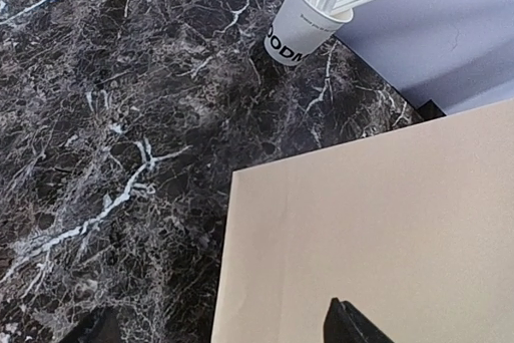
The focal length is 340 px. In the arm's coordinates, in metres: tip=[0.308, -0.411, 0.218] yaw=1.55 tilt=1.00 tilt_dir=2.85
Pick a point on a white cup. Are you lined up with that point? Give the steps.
White cup: at (300, 29)
Going straight down, the gripper lands at: (131, 320)
Error right in the image ≈ 0.161 m
Error up in the image ≈ 0.320 m
Image right, in the arm's axes = (cos(yaw), sin(yaw)) = (cos(1.55), sin(1.55)) = (0.021, 1.000)
Image up, in the arm's axes = (-sin(yaw), cos(yaw)) = (-1.000, 0.021)
Move = error right * image right + error up * image up = 0.161 * (0.021, 1.000) + 0.320 * (-1.000, 0.021) = (-0.317, 0.168) m
Target = tip + move = (0.308, -0.411) + (-0.317, 0.168) = (-0.009, -0.243) m
Length of the move = sqrt((-0.317)^2 + 0.168^2) = 0.359 m
Lined up (within 0.02 m)? 0.359 >= 0.02, so no
